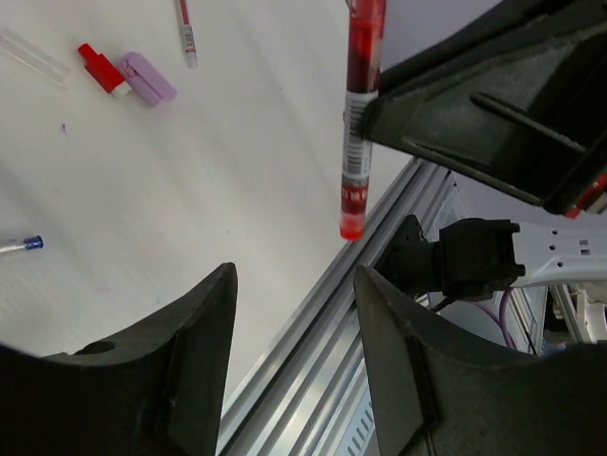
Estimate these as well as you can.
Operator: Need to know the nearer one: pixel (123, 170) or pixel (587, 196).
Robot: pixel (587, 196)
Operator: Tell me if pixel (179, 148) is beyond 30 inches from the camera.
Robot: no
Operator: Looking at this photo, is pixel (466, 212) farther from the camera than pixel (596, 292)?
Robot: no
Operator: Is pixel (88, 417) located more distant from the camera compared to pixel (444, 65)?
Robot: no
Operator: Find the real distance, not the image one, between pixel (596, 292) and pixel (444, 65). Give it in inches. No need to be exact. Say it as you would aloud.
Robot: fifty-eight inches
